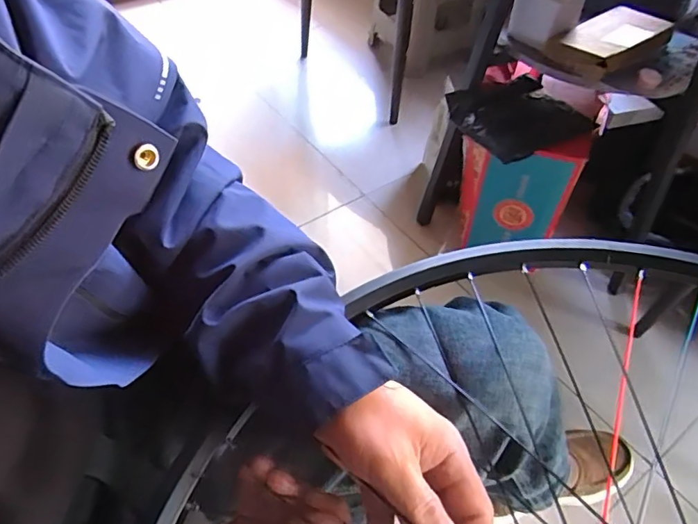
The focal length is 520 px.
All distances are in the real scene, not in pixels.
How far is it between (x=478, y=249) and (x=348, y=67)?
159.4cm

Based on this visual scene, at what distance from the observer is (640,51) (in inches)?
30.06

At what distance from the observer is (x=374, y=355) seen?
1.023 ft

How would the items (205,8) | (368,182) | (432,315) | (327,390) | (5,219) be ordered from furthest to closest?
1. (205,8)
2. (368,182)
3. (432,315)
4. (327,390)
5. (5,219)

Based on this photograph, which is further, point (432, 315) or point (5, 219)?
point (432, 315)

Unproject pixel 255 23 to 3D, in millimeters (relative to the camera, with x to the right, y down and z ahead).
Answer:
(-336, -862, 1880)

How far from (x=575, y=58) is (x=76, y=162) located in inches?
30.69

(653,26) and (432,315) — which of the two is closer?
(432,315)

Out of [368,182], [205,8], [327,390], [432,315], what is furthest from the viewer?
[205,8]

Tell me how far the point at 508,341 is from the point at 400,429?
0.391 feet

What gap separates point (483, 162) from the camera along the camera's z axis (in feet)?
3.072

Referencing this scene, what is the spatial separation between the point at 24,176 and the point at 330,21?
1796 millimetres

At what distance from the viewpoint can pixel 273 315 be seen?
1.132ft

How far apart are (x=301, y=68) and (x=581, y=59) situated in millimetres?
1146

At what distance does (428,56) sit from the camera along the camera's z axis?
1561 mm

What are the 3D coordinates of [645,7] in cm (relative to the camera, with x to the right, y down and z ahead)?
(47.9, -41.0, 81.7)

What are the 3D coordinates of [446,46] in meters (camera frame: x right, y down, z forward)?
(0.287, -0.634, 1.508)

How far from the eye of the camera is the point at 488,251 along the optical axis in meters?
0.429

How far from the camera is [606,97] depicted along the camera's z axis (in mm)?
1023

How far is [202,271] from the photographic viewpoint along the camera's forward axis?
0.356 metres

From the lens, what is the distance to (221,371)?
1.134 ft

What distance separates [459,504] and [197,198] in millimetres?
268

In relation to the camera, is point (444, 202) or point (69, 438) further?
point (444, 202)
